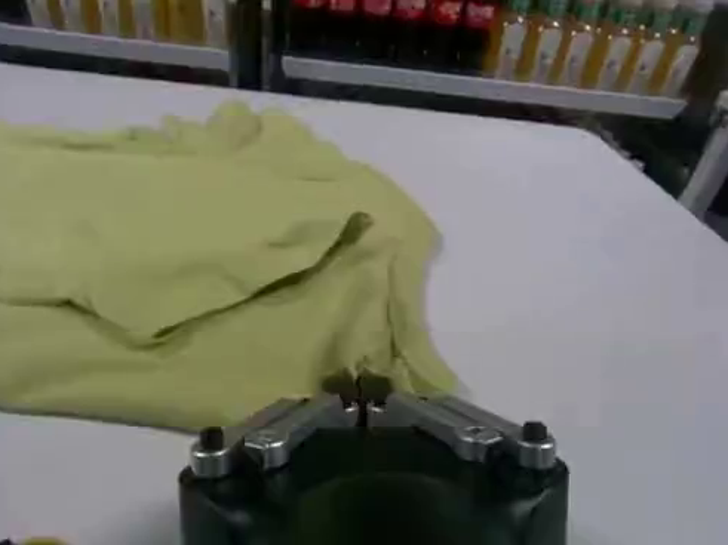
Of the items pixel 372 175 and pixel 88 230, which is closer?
pixel 88 230

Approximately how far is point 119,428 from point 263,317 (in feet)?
0.29

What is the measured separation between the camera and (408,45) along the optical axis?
1061 millimetres

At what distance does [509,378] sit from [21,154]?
0.39m

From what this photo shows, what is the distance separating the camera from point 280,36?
40.00 inches

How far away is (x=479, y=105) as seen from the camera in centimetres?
128.6

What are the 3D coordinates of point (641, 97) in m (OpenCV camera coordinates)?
(0.603, -0.382, 1.092)

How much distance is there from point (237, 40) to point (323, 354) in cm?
87.6

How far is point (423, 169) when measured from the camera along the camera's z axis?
459mm

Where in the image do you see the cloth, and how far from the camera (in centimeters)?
[116, 252], 28.7 centimeters

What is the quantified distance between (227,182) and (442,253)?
17.2 cm

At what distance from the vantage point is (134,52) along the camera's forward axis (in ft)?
3.32

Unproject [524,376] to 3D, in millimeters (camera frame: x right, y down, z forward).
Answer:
(81, 53, 252)

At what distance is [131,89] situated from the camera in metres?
0.54

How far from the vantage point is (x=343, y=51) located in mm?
1065

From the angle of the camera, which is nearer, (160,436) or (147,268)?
(160,436)

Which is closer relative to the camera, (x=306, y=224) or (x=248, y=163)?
(x=306, y=224)

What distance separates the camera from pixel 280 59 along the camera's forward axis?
1.02 meters
